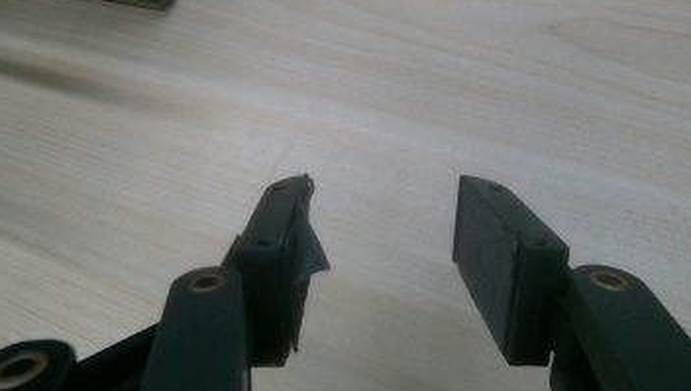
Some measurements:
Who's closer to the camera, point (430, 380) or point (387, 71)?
point (430, 380)
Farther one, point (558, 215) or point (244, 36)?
point (244, 36)
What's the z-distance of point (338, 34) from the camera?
21.6 cm
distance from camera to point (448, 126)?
19.0 cm
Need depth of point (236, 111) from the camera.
21.7 cm
